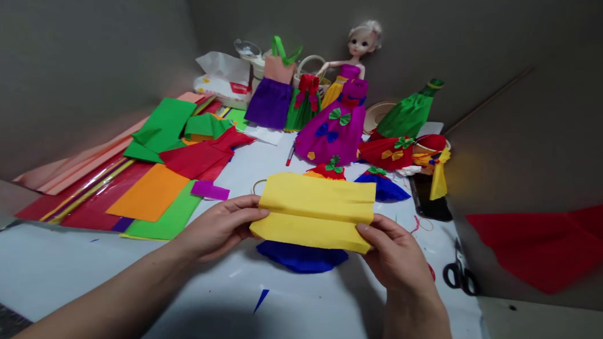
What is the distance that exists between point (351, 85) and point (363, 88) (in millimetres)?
24

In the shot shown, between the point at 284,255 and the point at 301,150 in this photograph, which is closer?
the point at 284,255

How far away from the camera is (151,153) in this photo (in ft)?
1.135

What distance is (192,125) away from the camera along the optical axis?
41.7 centimetres

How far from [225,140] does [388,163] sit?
0.421 m

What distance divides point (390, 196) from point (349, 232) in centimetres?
22.3

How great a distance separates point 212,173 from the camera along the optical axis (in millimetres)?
372

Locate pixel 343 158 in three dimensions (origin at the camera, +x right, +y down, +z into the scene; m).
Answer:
(0.102, -0.033, 0.440)

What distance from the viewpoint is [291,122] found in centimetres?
51.5

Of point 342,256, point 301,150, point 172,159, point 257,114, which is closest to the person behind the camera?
point 342,256

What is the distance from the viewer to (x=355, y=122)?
14.98 inches

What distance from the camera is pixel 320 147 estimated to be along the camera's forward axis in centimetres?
41.5

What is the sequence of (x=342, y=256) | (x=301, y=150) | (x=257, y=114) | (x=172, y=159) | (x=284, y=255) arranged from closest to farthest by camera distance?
(x=284, y=255) → (x=342, y=256) → (x=172, y=159) → (x=301, y=150) → (x=257, y=114)

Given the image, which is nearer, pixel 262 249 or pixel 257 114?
pixel 262 249

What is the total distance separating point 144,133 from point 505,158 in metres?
0.932

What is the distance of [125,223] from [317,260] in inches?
12.38

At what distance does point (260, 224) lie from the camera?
19.9 centimetres

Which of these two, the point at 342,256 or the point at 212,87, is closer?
the point at 342,256

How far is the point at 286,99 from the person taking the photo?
488 mm

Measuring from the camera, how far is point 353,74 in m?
0.440

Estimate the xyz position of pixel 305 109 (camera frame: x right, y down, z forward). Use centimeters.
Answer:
(1.2, -21.1, 49.7)

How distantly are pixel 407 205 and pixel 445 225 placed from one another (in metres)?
0.098

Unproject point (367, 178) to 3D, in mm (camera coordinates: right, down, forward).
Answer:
(161, 30, 433)
